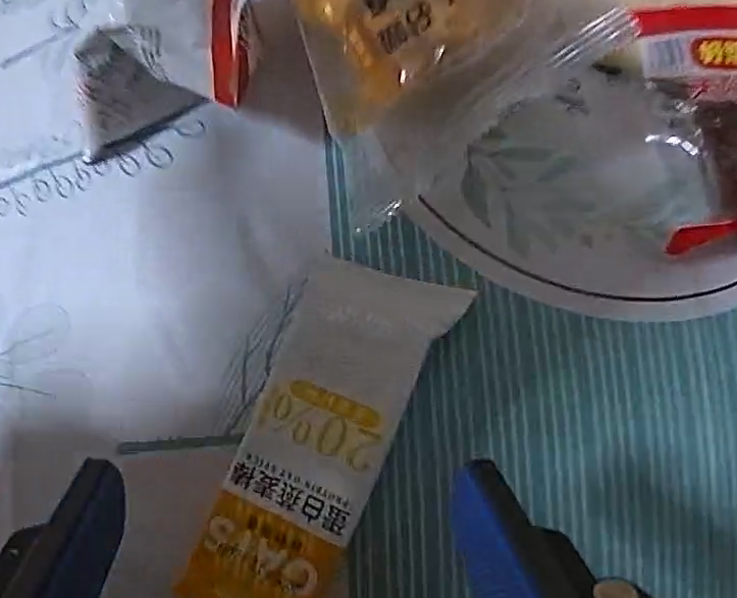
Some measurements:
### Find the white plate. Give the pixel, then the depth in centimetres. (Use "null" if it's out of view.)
x=643, y=299, 18.5 cm

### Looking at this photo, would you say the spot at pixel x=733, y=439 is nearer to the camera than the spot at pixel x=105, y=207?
Yes

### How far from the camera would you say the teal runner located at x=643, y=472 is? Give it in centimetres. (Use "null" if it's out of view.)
About 17.1 cm

